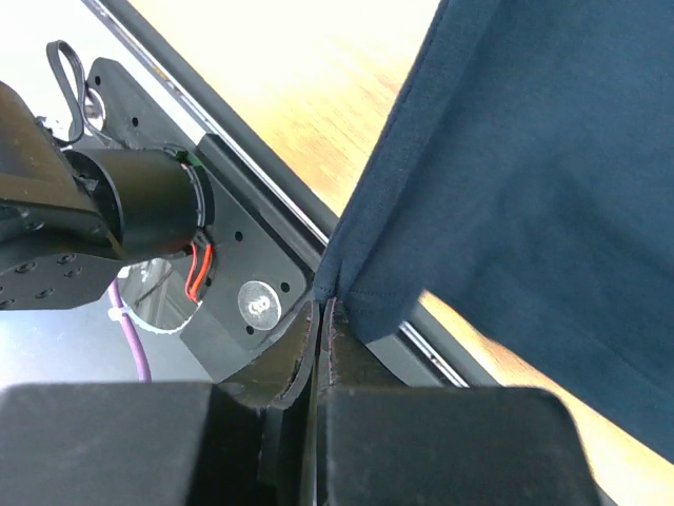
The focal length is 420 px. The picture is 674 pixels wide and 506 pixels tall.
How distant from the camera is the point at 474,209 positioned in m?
0.181

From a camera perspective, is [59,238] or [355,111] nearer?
[59,238]

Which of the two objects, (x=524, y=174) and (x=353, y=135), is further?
(x=353, y=135)

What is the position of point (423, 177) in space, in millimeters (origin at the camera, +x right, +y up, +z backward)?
(36, 33, -176)

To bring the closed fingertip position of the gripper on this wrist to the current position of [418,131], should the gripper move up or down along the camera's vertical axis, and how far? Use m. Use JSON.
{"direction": "up", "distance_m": 0.068}

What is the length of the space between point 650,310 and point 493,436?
17.2 centimetres

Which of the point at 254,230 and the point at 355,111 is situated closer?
the point at 355,111

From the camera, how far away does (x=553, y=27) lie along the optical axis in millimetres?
155

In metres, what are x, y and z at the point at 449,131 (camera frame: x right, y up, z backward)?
(0.045, 0.051, -0.171)

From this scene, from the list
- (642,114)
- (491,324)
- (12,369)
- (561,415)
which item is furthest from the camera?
(12,369)

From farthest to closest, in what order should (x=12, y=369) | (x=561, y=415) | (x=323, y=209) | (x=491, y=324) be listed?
(x=12, y=369)
(x=323, y=209)
(x=491, y=324)
(x=561, y=415)

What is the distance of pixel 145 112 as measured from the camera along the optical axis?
0.833ft

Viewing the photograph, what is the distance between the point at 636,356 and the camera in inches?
6.61

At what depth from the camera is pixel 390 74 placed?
18.7cm

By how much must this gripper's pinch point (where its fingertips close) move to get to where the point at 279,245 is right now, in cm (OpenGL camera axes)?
(-2.7, 2.5, -7.6)

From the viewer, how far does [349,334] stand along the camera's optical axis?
0.106m

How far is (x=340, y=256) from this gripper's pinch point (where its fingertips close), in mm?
22

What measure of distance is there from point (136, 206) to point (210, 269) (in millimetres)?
68

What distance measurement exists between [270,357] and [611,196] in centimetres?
14.6

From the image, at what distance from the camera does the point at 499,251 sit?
0.183 m

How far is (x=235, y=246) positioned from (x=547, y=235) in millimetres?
161

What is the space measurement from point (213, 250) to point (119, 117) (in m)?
0.110

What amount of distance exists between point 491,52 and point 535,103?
0.027 m

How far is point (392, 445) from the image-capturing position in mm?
31

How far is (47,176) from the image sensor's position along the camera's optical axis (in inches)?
5.76

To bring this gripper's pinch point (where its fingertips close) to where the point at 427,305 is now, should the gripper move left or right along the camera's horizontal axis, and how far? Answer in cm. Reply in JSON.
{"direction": "right", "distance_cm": 4.8}

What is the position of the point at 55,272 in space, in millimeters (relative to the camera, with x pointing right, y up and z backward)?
(-108, -6, -156)
